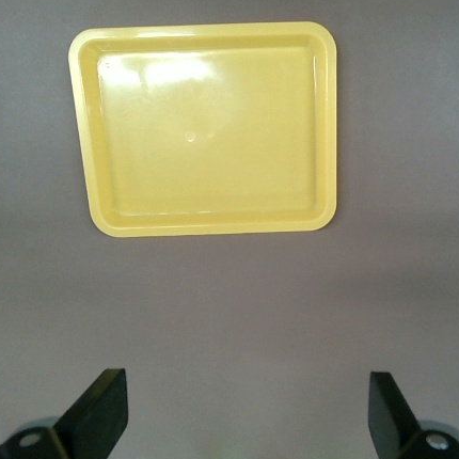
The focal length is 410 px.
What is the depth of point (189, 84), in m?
0.546
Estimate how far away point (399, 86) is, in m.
0.549
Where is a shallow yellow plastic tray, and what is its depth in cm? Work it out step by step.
Pixel: (206, 123)
Edge pixels: (79, 133), (335, 125)
Apparent size = √((335 − 79)² + (133 − 125)²) = 256 px
True size ≈ 33.4 cm
Depth = focal length × true size / apparent size = 410 × 33.4 / 256 = 53.5 cm
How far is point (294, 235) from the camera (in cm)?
59.5
